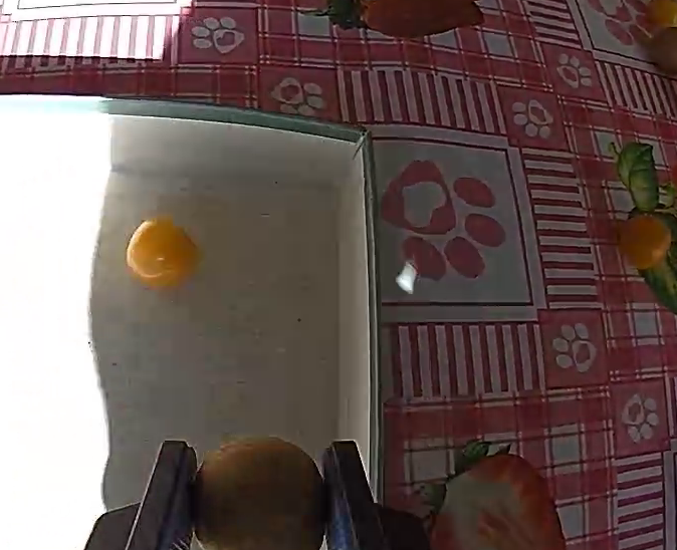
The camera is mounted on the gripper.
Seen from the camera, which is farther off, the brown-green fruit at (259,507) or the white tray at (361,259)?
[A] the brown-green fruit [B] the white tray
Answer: B
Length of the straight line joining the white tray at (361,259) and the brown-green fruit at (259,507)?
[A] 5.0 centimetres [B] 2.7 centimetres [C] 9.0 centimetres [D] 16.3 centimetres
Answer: C
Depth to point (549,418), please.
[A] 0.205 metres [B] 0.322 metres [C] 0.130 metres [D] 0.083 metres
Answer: A
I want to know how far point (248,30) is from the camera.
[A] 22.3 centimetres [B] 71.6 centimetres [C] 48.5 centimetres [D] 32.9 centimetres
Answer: A
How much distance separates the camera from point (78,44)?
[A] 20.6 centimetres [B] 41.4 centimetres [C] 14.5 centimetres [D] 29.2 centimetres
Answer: A
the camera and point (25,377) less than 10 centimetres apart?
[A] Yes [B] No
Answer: B
